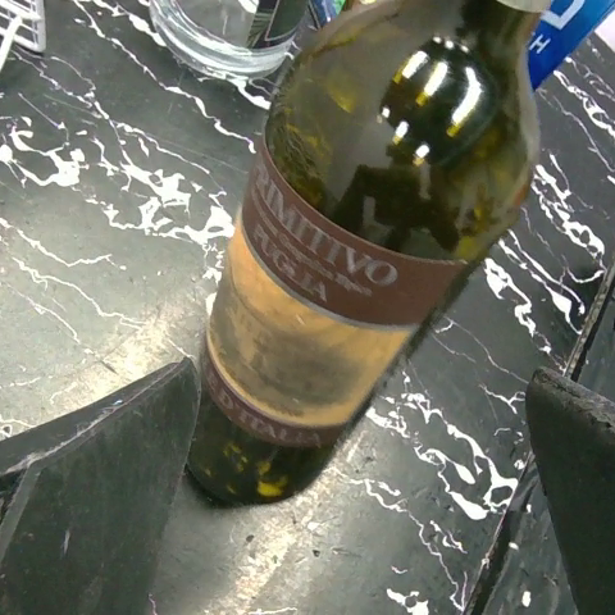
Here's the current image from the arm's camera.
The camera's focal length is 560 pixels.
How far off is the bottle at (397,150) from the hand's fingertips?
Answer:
6.0 centimeters
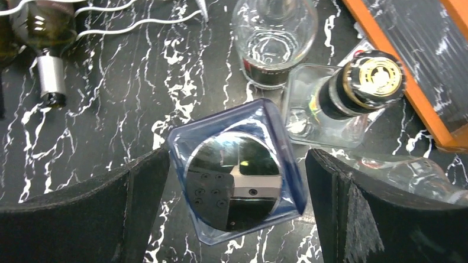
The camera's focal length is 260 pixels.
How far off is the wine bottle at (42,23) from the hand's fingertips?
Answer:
37.7 centimeters
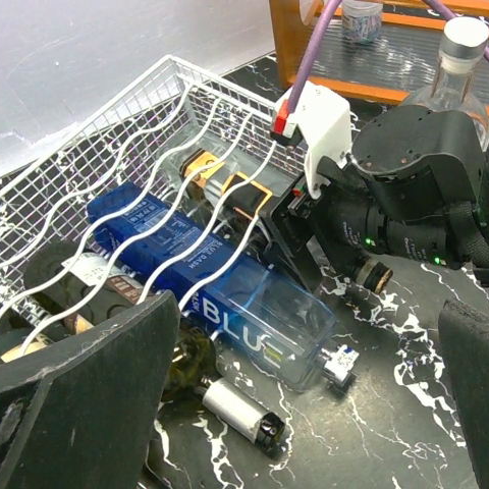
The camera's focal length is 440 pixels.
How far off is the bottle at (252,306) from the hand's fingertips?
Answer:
25.4 centimeters
